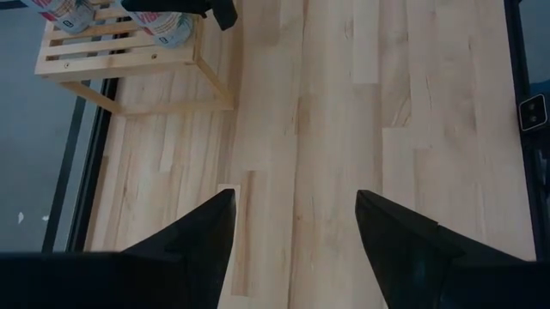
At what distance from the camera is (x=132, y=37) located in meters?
0.38

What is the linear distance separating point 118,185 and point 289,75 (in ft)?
1.25

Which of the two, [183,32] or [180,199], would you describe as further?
[180,199]

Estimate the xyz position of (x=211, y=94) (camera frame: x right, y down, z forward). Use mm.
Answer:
(-123, -118, 528)

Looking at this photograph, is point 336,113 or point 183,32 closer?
point 183,32

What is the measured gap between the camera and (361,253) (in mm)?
417

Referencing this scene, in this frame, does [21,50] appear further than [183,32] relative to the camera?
Yes

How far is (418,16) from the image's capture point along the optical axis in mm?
486

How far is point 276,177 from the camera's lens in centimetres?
46.8

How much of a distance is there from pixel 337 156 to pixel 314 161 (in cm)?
3.7

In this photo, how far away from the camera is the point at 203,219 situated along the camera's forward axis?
3.00 inches

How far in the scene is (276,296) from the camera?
0.42 metres

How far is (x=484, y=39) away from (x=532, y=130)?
17.1 cm

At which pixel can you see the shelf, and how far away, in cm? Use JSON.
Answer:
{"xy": [120, 63], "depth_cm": 37.5}

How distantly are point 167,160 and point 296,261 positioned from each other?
0.29 meters

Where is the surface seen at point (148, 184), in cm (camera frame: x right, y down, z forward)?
(-23.6, 5.1, 50.9)

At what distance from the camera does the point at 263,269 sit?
1.435 feet

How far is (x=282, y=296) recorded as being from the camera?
0.42 m
